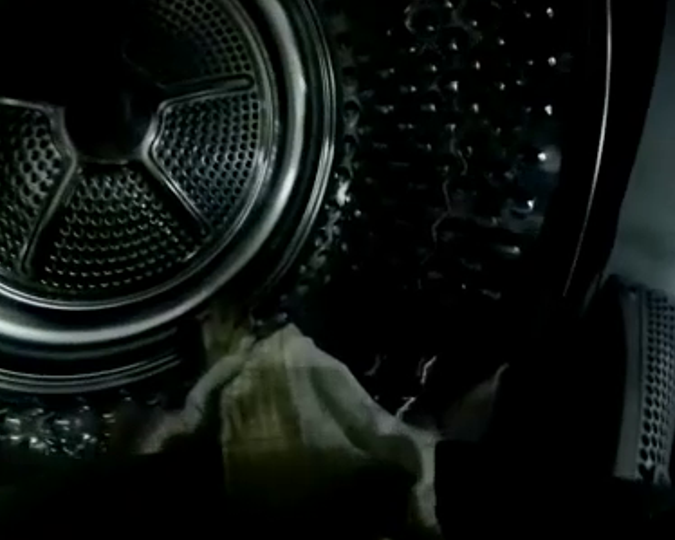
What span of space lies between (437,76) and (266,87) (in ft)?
0.715

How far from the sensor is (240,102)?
32.9 cm

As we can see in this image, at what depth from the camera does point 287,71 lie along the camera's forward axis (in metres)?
0.336

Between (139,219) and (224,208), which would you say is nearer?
(139,219)

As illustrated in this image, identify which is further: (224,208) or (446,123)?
(224,208)

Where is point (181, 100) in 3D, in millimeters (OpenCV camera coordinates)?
(-178, -204, 275)

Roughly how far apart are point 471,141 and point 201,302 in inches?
14.57

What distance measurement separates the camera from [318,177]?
0.400m

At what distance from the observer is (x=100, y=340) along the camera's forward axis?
235 mm

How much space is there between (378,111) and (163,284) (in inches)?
14.17

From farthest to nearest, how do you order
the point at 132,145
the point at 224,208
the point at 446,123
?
the point at 224,208 > the point at 446,123 > the point at 132,145

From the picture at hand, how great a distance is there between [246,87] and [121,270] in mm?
277

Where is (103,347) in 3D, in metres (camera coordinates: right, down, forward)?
(-0.262, 0.077, 0.238)

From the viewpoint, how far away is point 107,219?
250 millimetres

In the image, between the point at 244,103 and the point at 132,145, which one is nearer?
the point at 132,145

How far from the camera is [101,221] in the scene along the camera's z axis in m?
0.246

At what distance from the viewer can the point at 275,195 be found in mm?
379

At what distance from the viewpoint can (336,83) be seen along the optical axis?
1.192 feet

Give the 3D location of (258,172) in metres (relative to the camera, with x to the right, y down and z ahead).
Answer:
(-0.108, -0.138, 0.370)

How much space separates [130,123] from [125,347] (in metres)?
0.249

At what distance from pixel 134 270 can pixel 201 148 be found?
0.168 metres

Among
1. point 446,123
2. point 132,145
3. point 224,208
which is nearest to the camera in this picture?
point 132,145

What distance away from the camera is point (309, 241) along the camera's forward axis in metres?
0.418
